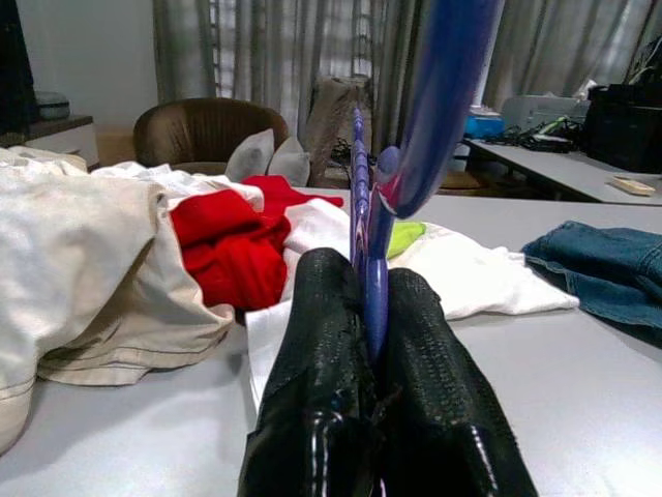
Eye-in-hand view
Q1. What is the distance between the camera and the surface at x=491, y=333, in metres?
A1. approximately 0.412 metres

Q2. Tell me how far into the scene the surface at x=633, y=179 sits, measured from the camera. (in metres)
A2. approximately 1.103 metres

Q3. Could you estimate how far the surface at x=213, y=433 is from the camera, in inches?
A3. approximately 11.5 inches

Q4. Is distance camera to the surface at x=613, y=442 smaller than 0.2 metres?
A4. no

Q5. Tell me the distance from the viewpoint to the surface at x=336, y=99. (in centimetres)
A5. approximately 141.4 centimetres

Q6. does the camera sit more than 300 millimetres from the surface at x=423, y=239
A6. yes

